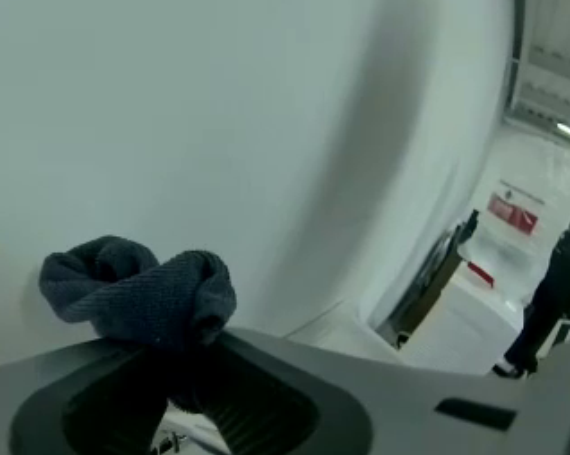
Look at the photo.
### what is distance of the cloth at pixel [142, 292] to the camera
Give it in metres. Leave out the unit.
0.081

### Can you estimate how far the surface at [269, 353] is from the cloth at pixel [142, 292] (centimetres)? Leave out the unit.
4.6

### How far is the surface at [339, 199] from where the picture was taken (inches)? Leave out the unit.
13.1

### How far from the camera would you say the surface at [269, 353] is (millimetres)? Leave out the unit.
85

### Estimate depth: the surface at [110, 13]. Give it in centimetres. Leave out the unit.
8.0

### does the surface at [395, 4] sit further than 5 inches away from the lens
Yes.

